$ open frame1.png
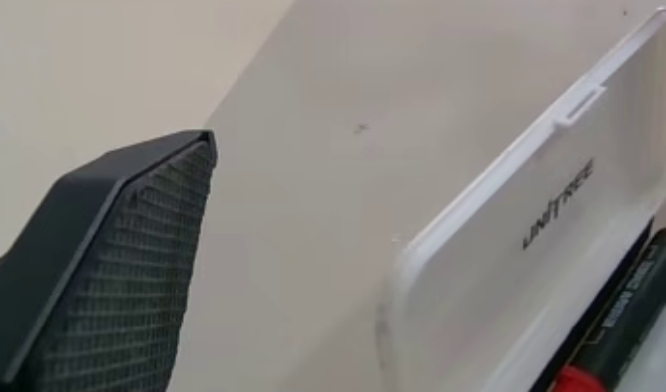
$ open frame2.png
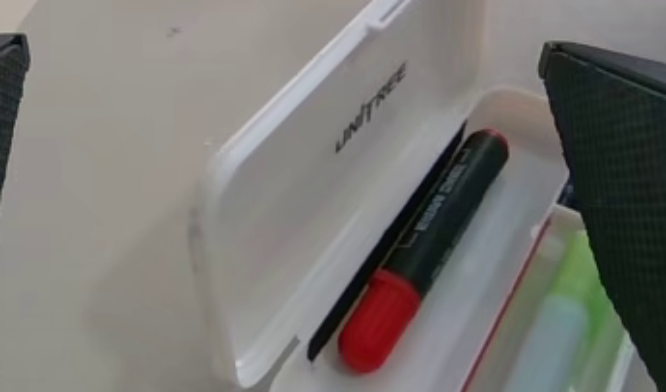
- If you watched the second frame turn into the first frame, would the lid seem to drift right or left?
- right
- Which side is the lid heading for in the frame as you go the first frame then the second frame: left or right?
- left
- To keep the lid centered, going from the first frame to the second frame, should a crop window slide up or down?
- up
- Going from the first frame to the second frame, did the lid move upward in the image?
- yes
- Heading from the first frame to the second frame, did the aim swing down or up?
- down
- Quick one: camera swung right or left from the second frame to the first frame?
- left
